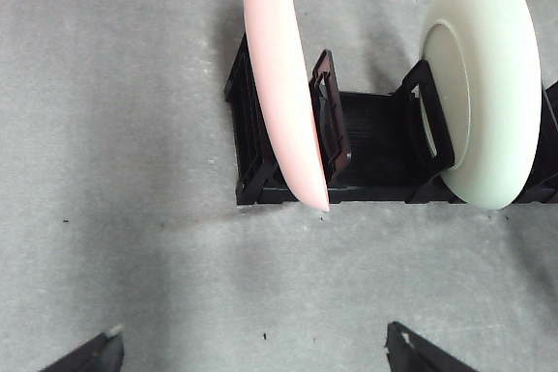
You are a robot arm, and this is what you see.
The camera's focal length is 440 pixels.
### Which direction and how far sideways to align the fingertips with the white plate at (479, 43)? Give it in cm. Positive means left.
-15

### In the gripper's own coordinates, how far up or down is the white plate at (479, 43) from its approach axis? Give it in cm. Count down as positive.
-9

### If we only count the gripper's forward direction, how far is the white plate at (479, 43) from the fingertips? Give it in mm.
215

